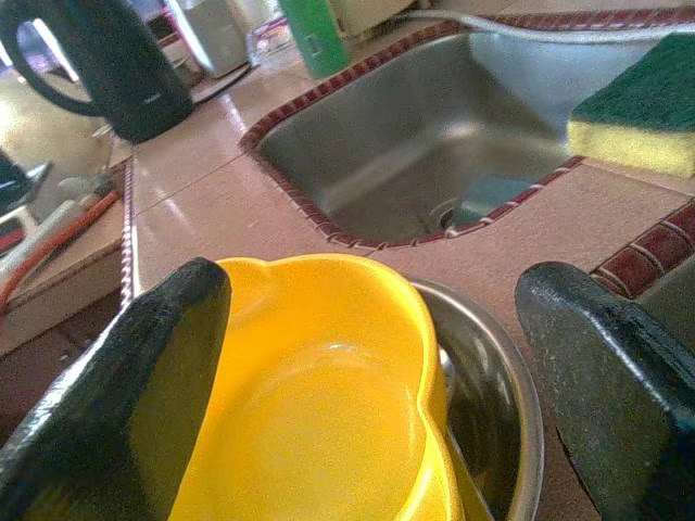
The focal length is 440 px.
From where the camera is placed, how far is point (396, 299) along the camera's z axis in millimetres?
147

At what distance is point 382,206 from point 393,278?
446 millimetres

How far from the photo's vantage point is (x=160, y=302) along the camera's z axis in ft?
0.246

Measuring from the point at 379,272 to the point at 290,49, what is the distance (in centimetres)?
74.4

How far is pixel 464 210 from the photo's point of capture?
430 mm

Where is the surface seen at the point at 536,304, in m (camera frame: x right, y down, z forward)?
(0.040, 0.010, 0.091)

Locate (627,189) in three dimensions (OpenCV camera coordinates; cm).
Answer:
(14.0, -3.4, 21.6)

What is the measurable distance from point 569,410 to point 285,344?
12.2 cm

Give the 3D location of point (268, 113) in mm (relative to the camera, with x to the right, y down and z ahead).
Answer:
(-101, -189, 574)

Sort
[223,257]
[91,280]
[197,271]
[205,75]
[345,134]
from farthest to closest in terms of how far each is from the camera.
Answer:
[205,75] → [91,280] → [345,134] → [223,257] → [197,271]

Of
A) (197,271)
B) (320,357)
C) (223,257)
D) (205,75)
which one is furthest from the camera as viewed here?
(205,75)

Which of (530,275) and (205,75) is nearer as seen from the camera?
(530,275)

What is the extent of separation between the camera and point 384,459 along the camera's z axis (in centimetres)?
14.8

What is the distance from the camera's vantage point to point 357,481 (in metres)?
0.148

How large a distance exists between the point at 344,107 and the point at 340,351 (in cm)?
47.4

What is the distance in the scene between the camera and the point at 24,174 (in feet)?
2.990

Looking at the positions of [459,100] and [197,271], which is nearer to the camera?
[197,271]

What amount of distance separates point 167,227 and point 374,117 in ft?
1.082

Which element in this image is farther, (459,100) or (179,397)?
(459,100)

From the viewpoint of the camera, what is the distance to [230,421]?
18.0cm

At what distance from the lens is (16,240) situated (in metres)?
0.821

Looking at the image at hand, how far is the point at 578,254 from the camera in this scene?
196mm
